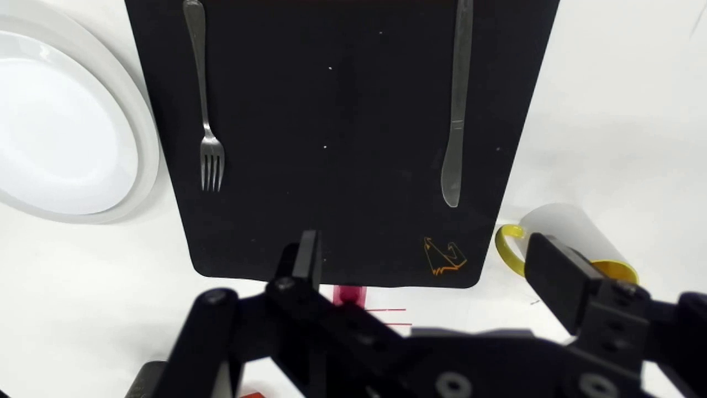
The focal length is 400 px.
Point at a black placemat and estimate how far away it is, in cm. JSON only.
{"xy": [332, 110], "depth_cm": 39.7}
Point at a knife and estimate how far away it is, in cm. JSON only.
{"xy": [458, 110], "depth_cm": 39.4}
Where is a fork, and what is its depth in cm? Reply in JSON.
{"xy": [204, 105], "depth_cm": 39.6}
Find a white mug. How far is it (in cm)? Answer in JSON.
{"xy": [558, 226], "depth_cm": 43.2}
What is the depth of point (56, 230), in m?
0.492
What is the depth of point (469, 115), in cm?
39.7
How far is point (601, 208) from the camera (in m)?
0.457
